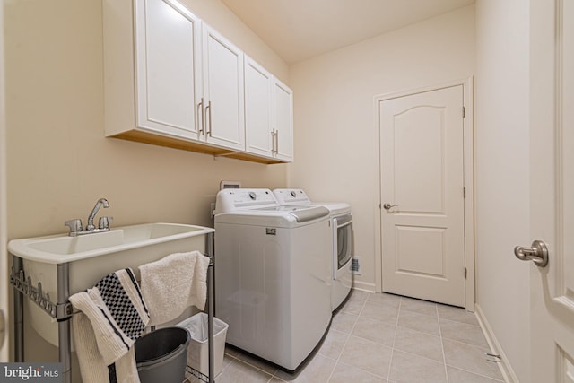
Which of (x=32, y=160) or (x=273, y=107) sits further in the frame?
(x=273, y=107)

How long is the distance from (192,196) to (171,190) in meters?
0.17

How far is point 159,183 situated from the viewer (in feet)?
5.14

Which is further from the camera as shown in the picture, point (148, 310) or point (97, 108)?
point (97, 108)

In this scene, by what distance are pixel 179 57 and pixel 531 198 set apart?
65.5 inches

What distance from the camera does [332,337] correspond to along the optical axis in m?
1.76

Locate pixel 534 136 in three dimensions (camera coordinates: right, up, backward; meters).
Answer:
(0.71, 0.16, -0.69)

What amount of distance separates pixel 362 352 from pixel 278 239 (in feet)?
3.26

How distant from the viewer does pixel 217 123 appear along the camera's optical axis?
159 centimetres

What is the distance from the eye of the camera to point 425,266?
232 centimetres

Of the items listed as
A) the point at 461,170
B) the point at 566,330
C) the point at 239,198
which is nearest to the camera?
the point at 566,330

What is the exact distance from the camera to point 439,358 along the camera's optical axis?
1.54 m

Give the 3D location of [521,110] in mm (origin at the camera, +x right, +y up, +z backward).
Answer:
(1191, 410, -1211)

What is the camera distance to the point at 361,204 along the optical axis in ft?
8.63

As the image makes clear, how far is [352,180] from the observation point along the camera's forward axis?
2691 millimetres

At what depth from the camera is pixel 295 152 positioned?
10.2 ft

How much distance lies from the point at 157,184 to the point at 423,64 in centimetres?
261

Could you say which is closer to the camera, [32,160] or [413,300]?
[32,160]

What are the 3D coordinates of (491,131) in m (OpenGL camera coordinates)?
(1.43, 0.42, -1.67)

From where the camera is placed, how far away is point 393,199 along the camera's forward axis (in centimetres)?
246

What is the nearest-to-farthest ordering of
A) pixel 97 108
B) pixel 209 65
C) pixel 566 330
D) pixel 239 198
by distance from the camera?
pixel 566 330 → pixel 97 108 → pixel 209 65 → pixel 239 198

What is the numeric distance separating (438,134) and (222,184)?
205cm

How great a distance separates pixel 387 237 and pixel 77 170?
2.54 m
